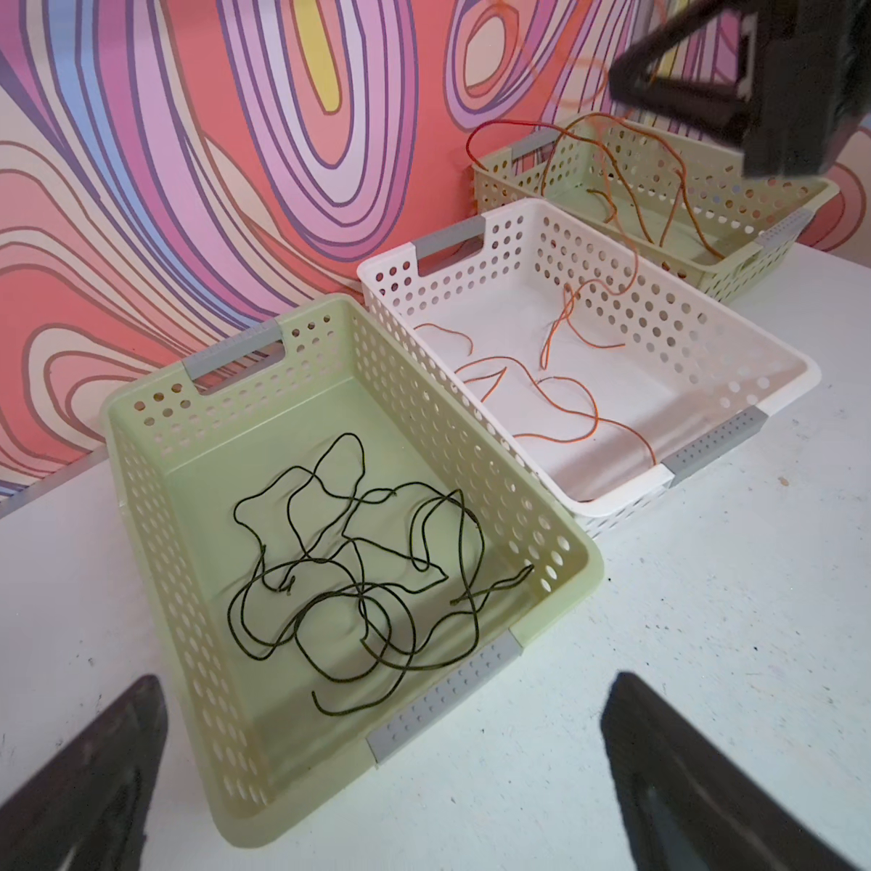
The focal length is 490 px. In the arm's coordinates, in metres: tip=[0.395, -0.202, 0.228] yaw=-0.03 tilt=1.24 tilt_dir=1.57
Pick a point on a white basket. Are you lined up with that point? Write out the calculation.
White basket: pixel (697, 379)
Going straight down, the gripper lands at: (418, 850)
Offset right in the image ~ 0.245 m
Offset up in the image ~ 0.273 m
Image right, in the arm's axes = (cos(yaw), sin(yaw)) = (cos(-0.03), sin(-0.03)) = (1.000, -0.030)
Image up, in the arm's axes = (-sin(yaw), cos(yaw)) = (0.030, 1.000)
Move = offset right * image right + offset up * image up = 0.245 * (1.000, -0.030) + 0.273 * (0.030, 1.000) = (0.253, 0.266) m
Goal = tip + move = (0.395, -0.202) + (0.253, 0.266) = (0.648, 0.064) m
Length of the move = sqrt(0.253**2 + 0.266**2) = 0.367 m
Lined up (within 0.02 m)? 0.367 >= 0.02, so no
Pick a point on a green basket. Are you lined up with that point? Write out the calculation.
Green basket: pixel (199, 443)
Going straight down, the gripper lands at: (418, 850)
Offset right in the image ~ -0.173 m
Offset up in the image ~ 0.256 m
Image right, in the arm's axes = (cos(yaw), sin(yaw)) = (cos(-0.03), sin(-0.03)) = (1.000, -0.030)
Image up, in the arm's axes = (-sin(yaw), cos(yaw)) = (0.030, 1.000)
Move = offset right * image right + offset up * image up = -0.173 * (1.000, -0.030) + 0.256 * (0.030, 1.000) = (-0.165, 0.261) m
Goal = tip + move = (0.395, -0.202) + (-0.165, 0.261) = (0.230, 0.059) m
Length of the move = sqrt((-0.165)**2 + 0.261**2) = 0.309 m
Lined up (within 0.02 m)? 0.309 >= 0.02, so no
